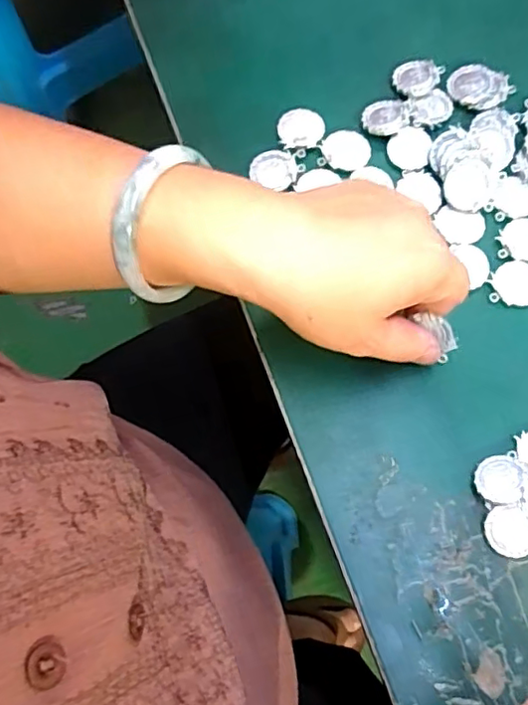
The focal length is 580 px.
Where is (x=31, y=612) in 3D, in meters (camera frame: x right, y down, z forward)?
(-0.069, 0.078, 0.172)

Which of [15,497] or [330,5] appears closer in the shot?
[15,497]

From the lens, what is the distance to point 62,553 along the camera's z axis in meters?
0.186

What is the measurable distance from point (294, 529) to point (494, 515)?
2.334 ft

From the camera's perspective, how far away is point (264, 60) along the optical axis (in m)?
0.394

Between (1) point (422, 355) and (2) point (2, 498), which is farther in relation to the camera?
(1) point (422, 355)

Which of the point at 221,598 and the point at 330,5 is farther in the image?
the point at 330,5

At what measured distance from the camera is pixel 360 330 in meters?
0.263

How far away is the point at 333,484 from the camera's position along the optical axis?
29.5cm

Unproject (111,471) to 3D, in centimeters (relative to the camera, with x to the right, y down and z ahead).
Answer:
(-6.0, 4.9, 23.3)

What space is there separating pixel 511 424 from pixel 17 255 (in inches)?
10.00

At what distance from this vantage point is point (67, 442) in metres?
0.224

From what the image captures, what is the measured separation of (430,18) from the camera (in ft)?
1.329

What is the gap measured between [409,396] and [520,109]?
199 mm

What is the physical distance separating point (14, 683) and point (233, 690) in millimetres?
99

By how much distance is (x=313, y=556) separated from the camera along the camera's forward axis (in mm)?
939

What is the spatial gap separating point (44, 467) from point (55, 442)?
16 millimetres

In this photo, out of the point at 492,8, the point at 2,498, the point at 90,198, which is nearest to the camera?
the point at 2,498

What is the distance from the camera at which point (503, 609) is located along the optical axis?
0.265 m

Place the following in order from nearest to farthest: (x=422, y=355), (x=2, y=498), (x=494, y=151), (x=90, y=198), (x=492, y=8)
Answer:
(x=2, y=498) → (x=90, y=198) → (x=422, y=355) → (x=494, y=151) → (x=492, y=8)

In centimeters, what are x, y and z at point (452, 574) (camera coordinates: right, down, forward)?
(9.5, 11.2, 27.2)

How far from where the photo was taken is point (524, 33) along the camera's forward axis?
40.0 centimetres

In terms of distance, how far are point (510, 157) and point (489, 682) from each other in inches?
11.58
